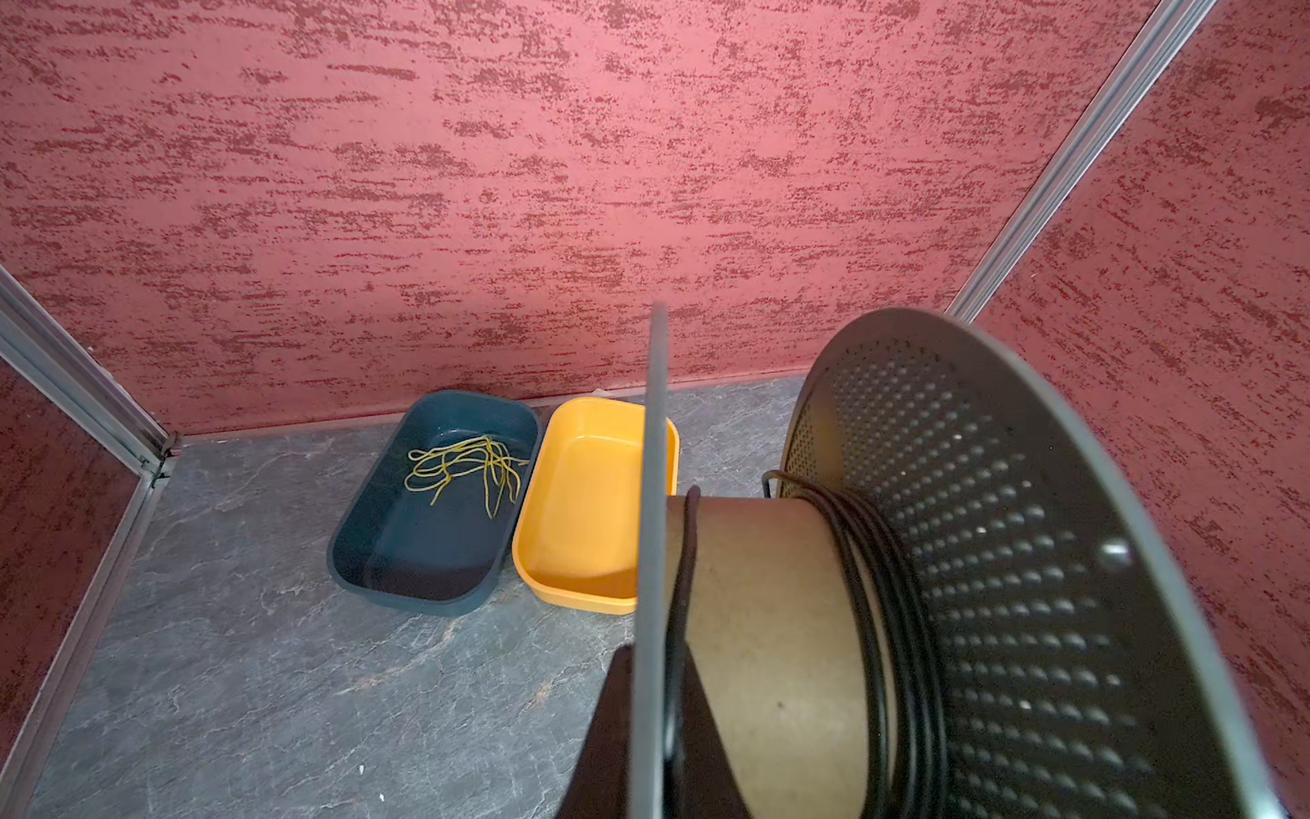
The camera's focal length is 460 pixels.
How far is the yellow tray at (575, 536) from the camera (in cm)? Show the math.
True size ≈ 24.8 cm
Opposite edges: (573, 607), (581, 398)
Apparent size = √((581 − 573)² + (607 − 398)²) = 209 px
Depth = focal length × true size / apparent size = 460 × 24.8 / 209 = 54.6 cm
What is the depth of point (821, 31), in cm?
43.8
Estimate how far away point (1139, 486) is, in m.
0.61
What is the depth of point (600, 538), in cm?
55.4
